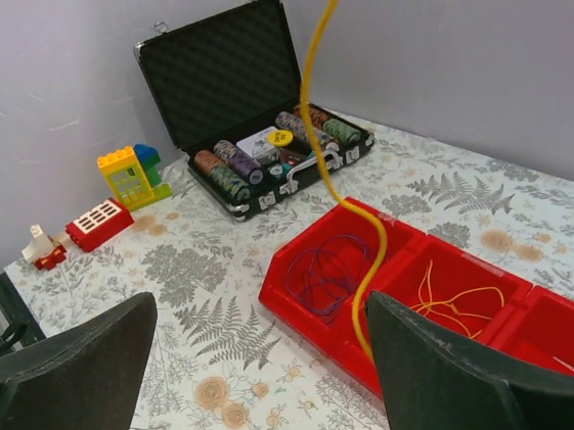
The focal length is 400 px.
The z-distance from the camera to the red tray @ (547, 332) is 405 mm.
I need to move sideways to line up with the red tray @ (547, 332), and the move is 291 mm right.
